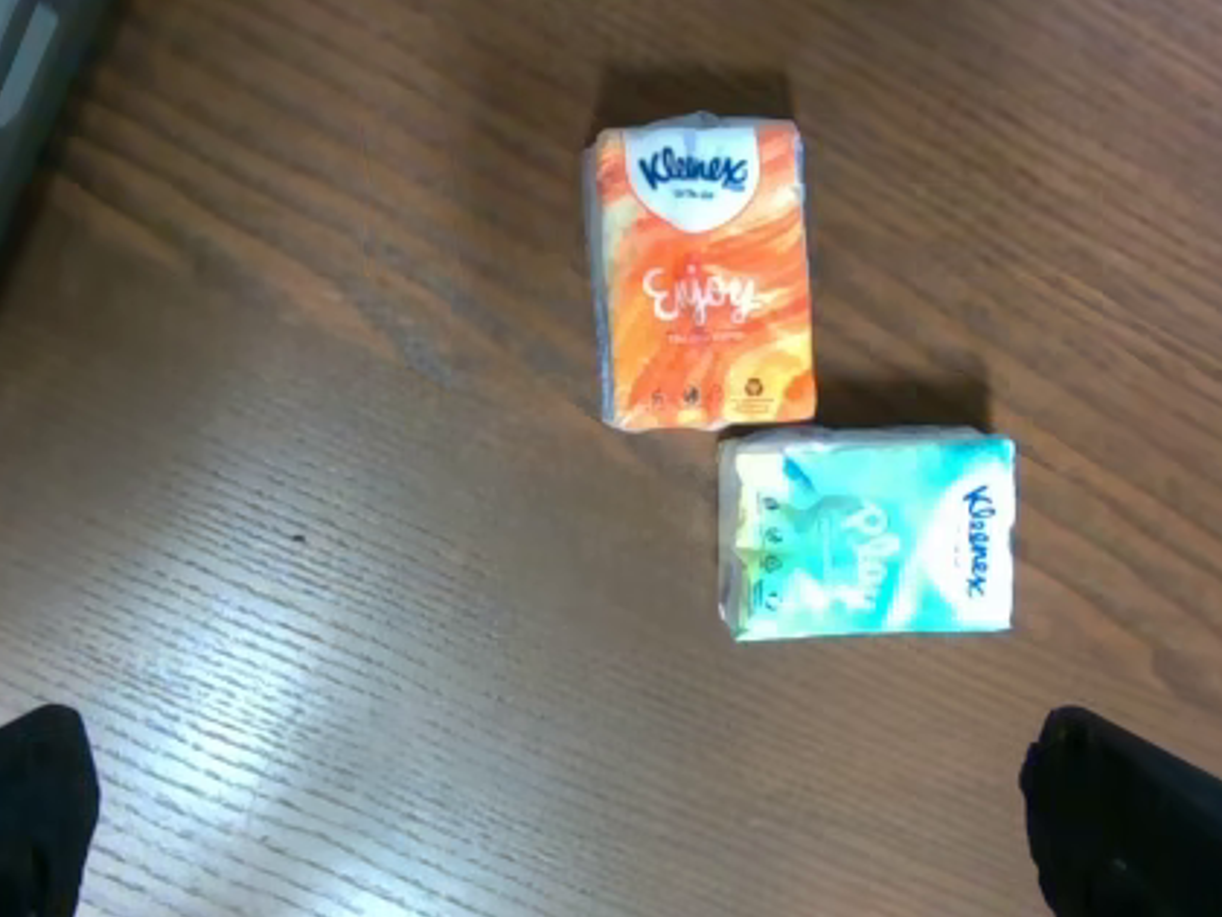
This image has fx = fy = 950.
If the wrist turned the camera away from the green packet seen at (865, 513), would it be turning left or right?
left
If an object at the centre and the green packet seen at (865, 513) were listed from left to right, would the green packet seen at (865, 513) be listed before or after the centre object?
after
